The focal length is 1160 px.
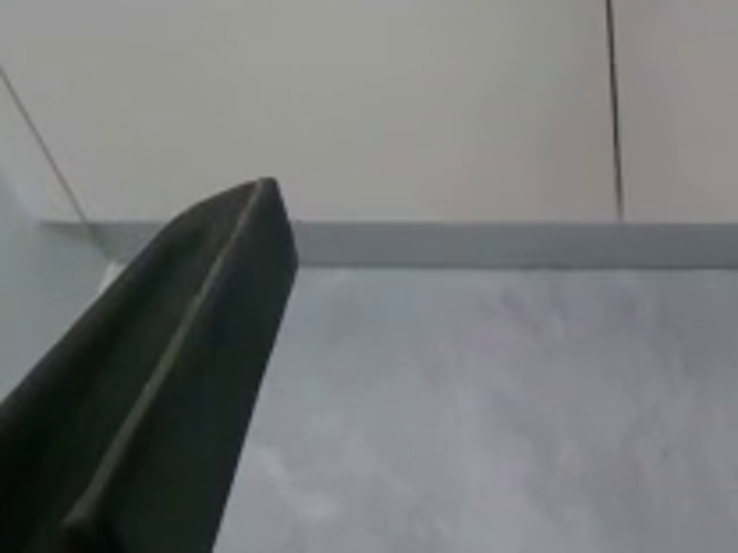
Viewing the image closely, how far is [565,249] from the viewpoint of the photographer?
98.1cm

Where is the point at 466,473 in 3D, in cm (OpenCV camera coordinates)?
(7.8, 15.2, 89.3)

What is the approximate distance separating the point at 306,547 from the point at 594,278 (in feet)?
1.076

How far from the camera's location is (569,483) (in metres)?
0.869

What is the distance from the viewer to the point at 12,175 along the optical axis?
928mm

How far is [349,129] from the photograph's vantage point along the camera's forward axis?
2.728 ft

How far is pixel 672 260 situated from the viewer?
966 mm

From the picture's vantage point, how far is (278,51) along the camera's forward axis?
0.785 metres

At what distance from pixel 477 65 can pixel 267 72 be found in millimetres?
141

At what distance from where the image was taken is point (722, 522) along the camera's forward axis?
81.9cm

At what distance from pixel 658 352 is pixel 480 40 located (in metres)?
0.326

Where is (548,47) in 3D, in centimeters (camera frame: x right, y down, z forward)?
(11.8, -15.0, 74.1)

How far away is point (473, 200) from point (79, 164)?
28.8 cm

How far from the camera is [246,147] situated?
86.2cm

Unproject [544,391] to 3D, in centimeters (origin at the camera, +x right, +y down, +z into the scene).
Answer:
(14.5, 9.4, 92.7)

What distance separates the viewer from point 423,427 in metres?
0.930
